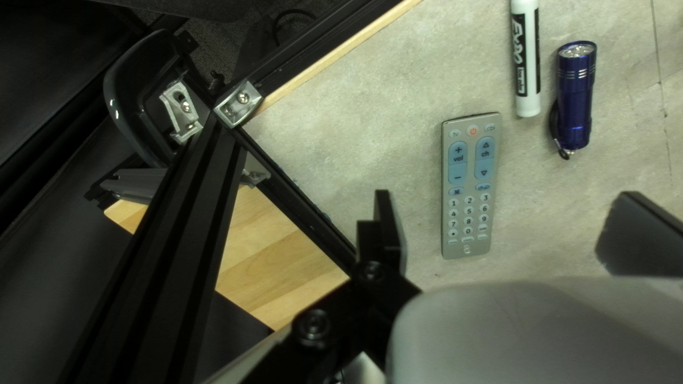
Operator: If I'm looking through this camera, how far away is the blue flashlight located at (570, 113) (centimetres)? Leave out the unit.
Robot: 31
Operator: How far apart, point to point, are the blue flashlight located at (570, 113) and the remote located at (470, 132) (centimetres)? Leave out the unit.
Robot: 8
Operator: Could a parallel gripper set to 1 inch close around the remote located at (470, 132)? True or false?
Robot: false
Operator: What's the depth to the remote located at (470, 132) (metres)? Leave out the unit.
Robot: 0.31
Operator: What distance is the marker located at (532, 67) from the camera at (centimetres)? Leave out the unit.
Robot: 28
